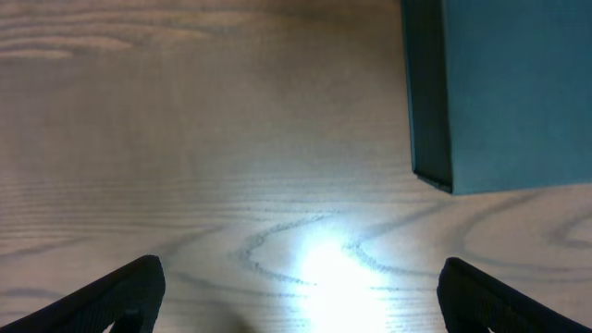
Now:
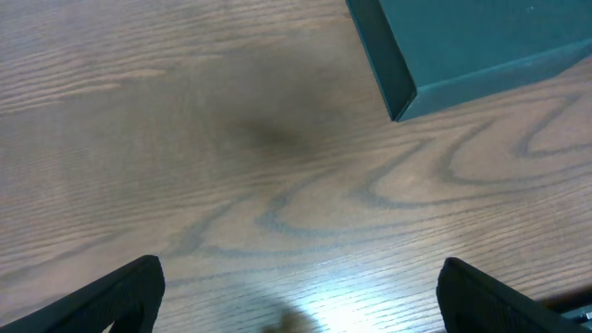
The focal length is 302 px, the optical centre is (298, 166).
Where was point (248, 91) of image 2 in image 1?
[237, 95]
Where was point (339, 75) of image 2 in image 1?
[361, 94]
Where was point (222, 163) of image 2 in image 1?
[197, 184]
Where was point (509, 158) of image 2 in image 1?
[538, 242]
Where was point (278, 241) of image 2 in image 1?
[251, 281]
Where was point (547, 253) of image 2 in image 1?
out of view
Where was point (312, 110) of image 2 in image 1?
[315, 137]
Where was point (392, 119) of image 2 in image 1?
[413, 170]
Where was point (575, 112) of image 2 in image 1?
out of view
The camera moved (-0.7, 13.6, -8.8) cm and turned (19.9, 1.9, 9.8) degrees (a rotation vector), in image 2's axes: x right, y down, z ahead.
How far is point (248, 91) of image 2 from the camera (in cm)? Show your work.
Same point in image 1: (237, 95)
Lens distortion: small
Corrected for the turn = (237, 95) rotated by (-19.9, -1.9, -9.8) degrees = (225, 213)
Disparity in y = 213 - 91 = 122 px
Pixels from centre = 213 - 166 = 47 px
Depth = (focal length * move down - pixels from centre * move ahead) / disparity = (302 * 13.6 - 47 * (-8.8)) / 122 = (4107.2 - (-413.6)) / 122 = 4520.8 / 122 = 37.1 cm
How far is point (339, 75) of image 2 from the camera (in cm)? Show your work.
Same point in image 1: (361, 94)
Lens distortion: small
Corrected for the turn = (361, 94) rotated by (-19.9, -1.9, -9.8) degrees = (345, 191)
Disparity in y = 191 - 75 = 116 px
Pixels from centre = 191 - 166 = 25 px
Depth = (focal length * move down - pixels from centre * move ahead) / disparity = (302 * 13.6 - 25 * (-8.8)) / 116 = (4107.2 - (-220)) / 116 = 4327.2 / 116 = 37.3 cm
